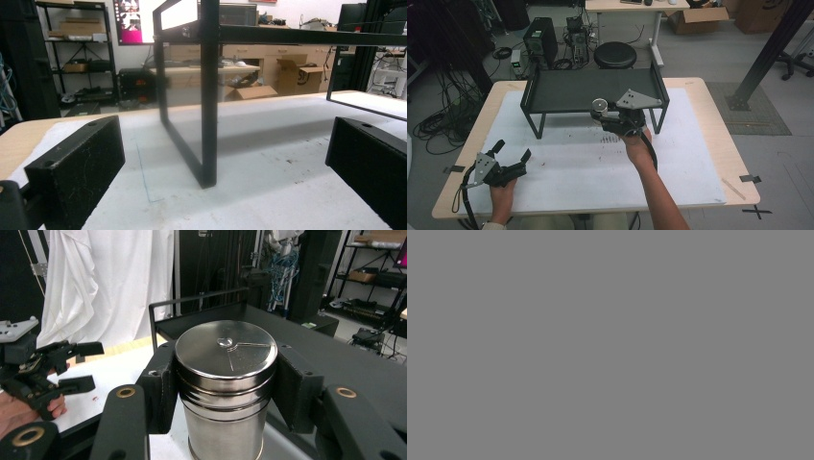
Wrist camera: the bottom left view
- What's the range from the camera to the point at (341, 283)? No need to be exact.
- 289 cm
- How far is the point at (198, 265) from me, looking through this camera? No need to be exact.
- 196 cm
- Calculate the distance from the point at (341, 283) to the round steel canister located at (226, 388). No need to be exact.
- 353 cm
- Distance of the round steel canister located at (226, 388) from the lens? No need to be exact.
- 7 cm
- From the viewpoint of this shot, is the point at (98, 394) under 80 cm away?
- yes
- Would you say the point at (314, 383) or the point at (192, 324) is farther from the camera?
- the point at (192, 324)
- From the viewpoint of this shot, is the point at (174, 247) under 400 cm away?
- yes
